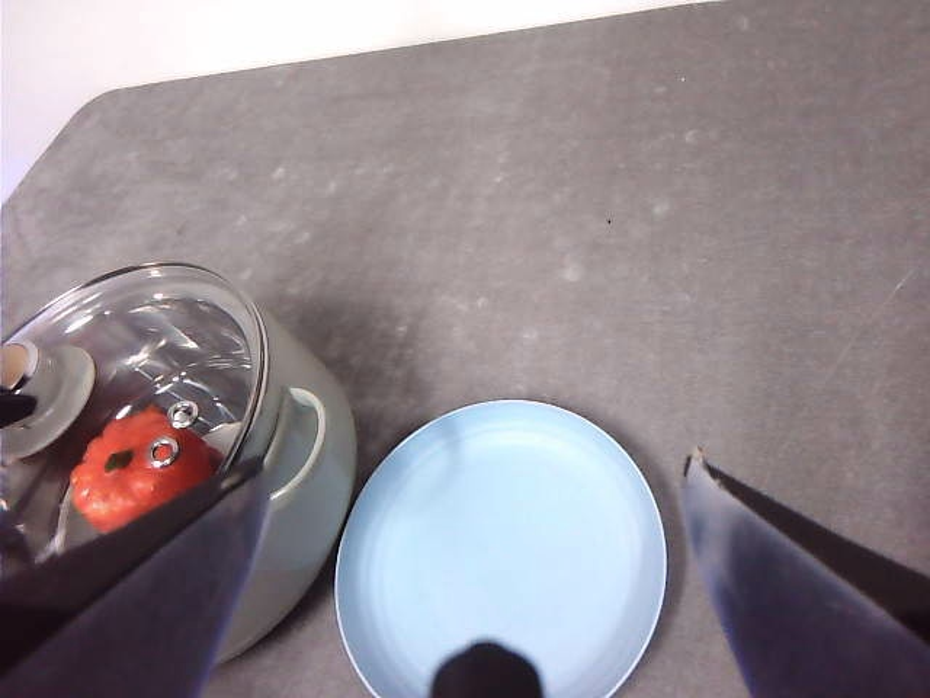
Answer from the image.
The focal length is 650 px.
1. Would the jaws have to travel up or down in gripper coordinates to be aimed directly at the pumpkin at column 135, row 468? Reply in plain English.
In gripper coordinates, the vertical direction toward the pumpkin at column 135, row 468 is down.
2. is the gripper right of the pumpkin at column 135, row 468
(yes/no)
Yes
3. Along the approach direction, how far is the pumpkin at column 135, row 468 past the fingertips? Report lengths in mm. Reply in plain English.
Ignoring sideways offset, the pumpkin at column 135, row 468 is ahead of the fingertips along the gripper's pointing direction by 225 millimetres.
